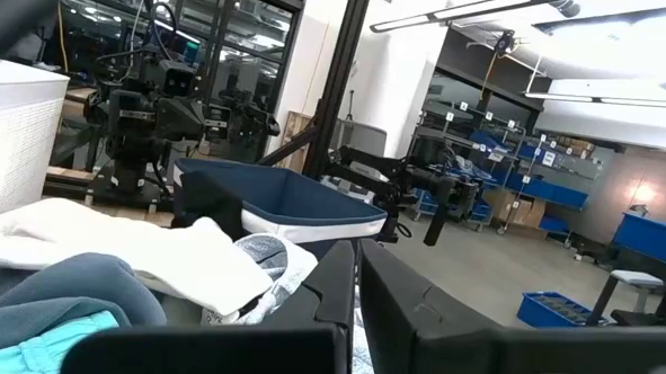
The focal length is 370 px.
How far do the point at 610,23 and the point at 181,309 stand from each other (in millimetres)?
4862

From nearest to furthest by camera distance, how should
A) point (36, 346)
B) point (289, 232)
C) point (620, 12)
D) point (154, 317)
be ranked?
point (36, 346) < point (154, 317) < point (289, 232) < point (620, 12)

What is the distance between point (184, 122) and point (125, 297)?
450 millimetres

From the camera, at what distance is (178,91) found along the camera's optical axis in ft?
2.210

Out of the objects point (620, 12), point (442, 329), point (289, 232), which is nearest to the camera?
point (442, 329)

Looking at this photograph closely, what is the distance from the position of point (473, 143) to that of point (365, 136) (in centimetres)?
291.9

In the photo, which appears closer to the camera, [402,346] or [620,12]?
[402,346]

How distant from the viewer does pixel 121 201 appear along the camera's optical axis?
66.9 cm

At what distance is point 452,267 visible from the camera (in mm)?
3679

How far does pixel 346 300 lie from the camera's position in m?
0.068

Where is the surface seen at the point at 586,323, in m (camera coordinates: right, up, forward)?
(1.833, -0.991, 2.629)

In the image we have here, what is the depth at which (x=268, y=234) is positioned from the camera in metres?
0.417

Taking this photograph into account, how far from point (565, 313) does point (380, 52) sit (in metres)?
3.761

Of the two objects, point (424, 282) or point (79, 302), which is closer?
point (424, 282)

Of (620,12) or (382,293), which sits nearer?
(382,293)

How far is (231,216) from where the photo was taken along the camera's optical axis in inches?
18.68

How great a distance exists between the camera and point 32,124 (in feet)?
1.294

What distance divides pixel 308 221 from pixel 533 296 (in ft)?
10.230

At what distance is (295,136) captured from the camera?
0.793m

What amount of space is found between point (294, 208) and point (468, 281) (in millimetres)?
3137

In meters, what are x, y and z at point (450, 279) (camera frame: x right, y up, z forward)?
(1.074, -0.854, 3.347)

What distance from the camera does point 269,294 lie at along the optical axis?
0.355 m

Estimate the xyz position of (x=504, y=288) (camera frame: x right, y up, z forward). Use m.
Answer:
(1.637, -0.976, 3.487)
